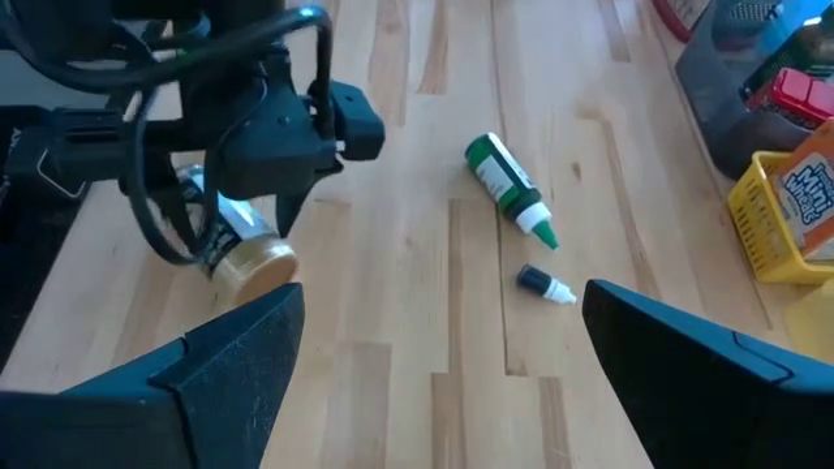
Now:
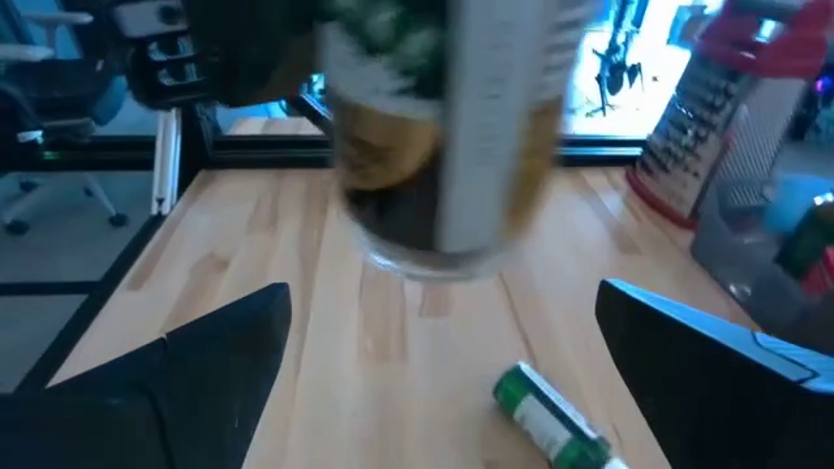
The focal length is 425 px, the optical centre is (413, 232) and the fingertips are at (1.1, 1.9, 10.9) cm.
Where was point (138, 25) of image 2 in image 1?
out of view
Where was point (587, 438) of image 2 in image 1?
[524, 188]
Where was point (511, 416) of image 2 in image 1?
[474, 171]
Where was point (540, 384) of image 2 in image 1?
[500, 149]
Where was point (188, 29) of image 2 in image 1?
out of view
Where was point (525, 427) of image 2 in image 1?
[483, 179]
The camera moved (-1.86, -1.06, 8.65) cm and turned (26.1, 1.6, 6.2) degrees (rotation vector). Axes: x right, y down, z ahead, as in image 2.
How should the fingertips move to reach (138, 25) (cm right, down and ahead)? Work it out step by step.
Same point in image 1: out of view, so can't triangulate
Depth by eye ≈ 13.6 cm
Right of the camera = (x - centre x) * depth / focal length = (138 - 413) * 13.6 / 425 = -8.8 cm
Down from the camera = (y - centre y) * depth / focal length = (25 - 232) * 13.6 / 425 = -6.6 cm
Offset = (right, down, depth) - fingertips = (-8.8, -6.6, 13.6) - (1.1, 1.9, 10.9) = (-9.9, -8.5, 2.7) cm
Would the fingertips close on that exact spot? no
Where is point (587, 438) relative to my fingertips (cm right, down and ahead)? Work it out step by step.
Same point in image 1: (524, 188)
Lens distortion: small
Corrected for the turn = (524, 188) rotated by (-26.1, -1.6, -6.2) degrees = (522, 375)
Parallax in x = 522 - 587 = -65 px
Pixels from centre = 522 - 413 = 109 px
Depth = (focal length * move right - pixels from centre * move ahead) / parallax = (425 * (-1.86) - 109 * 8.65) / (-65) = (-790.5 - 942.85) / (-65) = -1733.35 / (-65) = 26.7 cm
Right of the camera ≈ 11.0 cm
Down from the camera ≈ 13.1 cm
Offset = (right, down, depth) - fingertips = (11.0, 13.1, 26.7) - (1.1, 1.9, 10.9) = (9.9, 11.2, 15.8) cm
Would the fingertips close on that exact spot? no
